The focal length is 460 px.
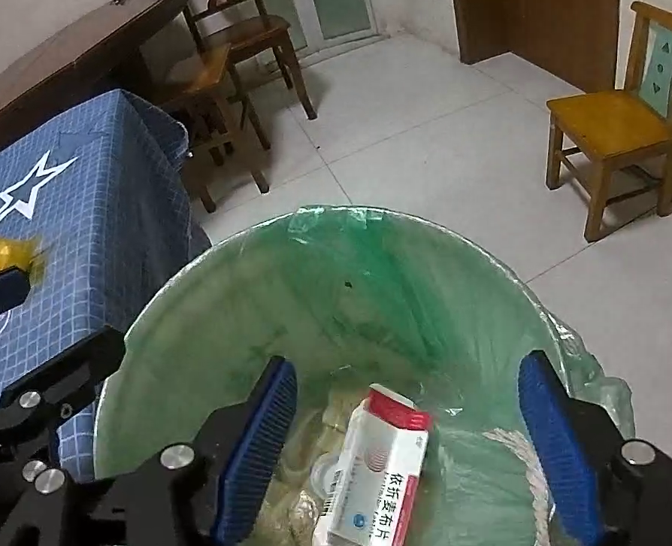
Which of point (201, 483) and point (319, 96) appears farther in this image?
point (319, 96)

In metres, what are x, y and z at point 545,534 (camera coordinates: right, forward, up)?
(0.065, 0.124, -0.088)

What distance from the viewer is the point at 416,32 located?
2069 mm

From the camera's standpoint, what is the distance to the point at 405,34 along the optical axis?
2.104 meters

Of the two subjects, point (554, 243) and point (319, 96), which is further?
point (319, 96)

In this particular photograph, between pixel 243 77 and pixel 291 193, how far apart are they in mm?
912

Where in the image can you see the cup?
(327,471)

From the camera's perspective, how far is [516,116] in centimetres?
140.8

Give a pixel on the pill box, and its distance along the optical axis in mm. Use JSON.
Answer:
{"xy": [376, 471], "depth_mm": 274}

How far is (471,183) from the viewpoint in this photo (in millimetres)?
1248

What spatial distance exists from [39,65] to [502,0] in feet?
5.568

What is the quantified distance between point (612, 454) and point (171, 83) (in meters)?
1.607

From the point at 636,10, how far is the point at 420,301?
1.026 meters

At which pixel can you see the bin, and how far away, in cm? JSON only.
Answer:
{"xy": [195, 298], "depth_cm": 27.4}

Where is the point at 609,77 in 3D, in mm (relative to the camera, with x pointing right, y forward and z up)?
(872, 1213, 645)

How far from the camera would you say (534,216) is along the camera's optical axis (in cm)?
109.7

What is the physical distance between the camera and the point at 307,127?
1.699 meters

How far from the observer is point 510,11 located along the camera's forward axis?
5.074ft

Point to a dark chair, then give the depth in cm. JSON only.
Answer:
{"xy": [225, 5], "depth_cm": 166.5}

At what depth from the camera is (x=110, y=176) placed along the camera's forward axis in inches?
15.55

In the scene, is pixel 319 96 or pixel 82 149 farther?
pixel 319 96
